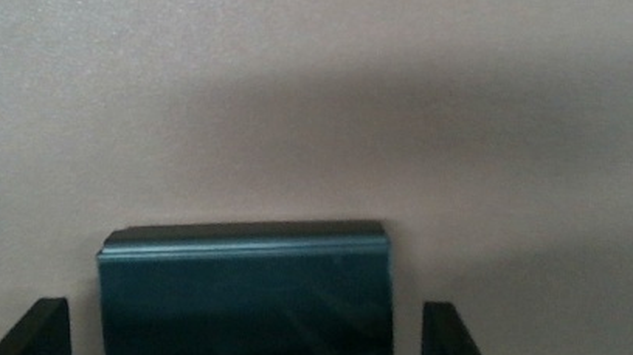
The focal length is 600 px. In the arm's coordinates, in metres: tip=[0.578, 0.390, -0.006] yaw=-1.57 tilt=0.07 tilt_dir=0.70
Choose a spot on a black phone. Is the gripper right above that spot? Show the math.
Black phone: pixel (244, 344)
Where the gripper would land: (251, 316)
Gap right in the picture ≈ -0.001 m
Gap up in the picture ≈ 0.000 m
Picture right, in the arm's axes = (cos(yaw), sin(yaw)) = (cos(-1.57), sin(-1.57)) = (0.001, -1.000)
Picture up, in the arm's axes = (-sin(yaw), cos(yaw)) = (1.000, 0.001)
Move = gap right × picture right + gap up × picture up = -0.001 × (0.001, -1.000) + 0.000 × (1.000, 0.001) = (0.000, 0.001) m
Target = tip + move = (0.578, 0.390) + (0.000, 0.001) = (0.578, 0.391) m
Length of the move = √(0.000² + 0.001²) = 0.001 m
Lined up (within 0.02 m)? 0.001 < 0.02, so yes
